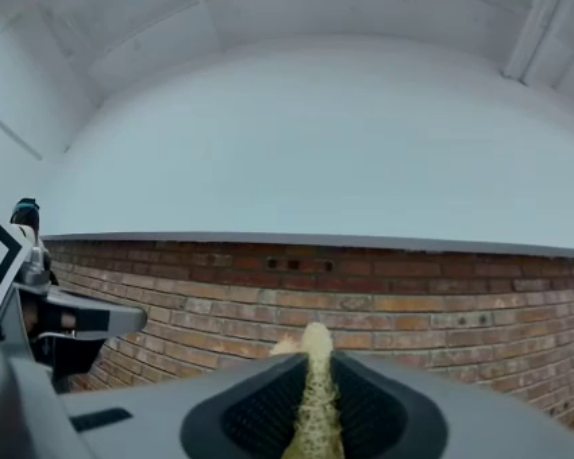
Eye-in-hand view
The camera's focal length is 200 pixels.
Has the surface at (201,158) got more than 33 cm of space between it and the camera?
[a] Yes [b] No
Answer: a
